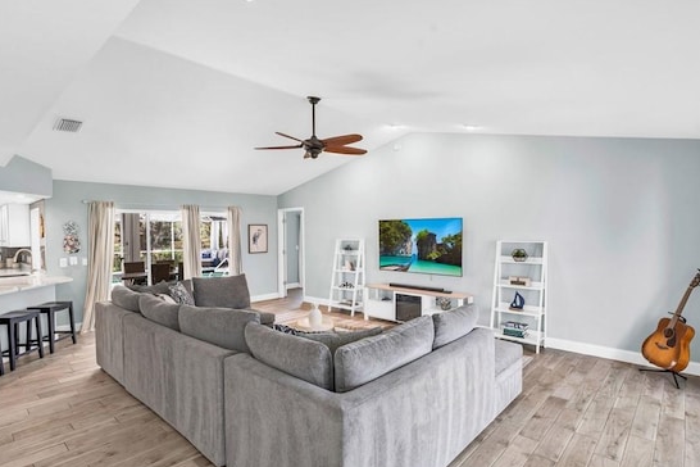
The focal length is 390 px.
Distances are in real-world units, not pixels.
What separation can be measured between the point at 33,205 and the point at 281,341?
6443 millimetres

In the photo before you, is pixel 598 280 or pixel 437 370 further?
pixel 598 280

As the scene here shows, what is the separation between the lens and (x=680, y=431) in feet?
10.4

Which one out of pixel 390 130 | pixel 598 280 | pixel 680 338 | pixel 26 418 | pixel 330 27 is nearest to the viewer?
pixel 330 27

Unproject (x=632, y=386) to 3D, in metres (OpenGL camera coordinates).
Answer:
(2.90, -1.58, -4.05)

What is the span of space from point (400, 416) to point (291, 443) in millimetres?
604

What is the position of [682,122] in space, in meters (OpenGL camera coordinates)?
(3.01, 1.00, -3.63)

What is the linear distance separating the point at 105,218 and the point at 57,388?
326 centimetres

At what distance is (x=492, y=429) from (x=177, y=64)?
436 cm

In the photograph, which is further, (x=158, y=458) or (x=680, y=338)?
(x=680, y=338)

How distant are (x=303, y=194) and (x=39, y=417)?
240 inches

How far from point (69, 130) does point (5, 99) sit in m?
2.44

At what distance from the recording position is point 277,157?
682 centimetres

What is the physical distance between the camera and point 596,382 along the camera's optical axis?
13.6ft

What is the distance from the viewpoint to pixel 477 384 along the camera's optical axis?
115 inches

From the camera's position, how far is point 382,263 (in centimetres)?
720

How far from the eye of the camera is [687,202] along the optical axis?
14.6ft

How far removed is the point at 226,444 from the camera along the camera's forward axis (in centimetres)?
253

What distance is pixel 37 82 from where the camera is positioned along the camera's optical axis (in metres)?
2.27

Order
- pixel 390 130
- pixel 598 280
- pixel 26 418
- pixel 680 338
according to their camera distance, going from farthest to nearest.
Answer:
pixel 390 130, pixel 598 280, pixel 680 338, pixel 26 418

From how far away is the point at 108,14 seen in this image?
5.55ft

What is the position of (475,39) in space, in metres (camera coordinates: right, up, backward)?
(0.74, 1.15, -2.35)

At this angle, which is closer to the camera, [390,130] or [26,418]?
[26,418]
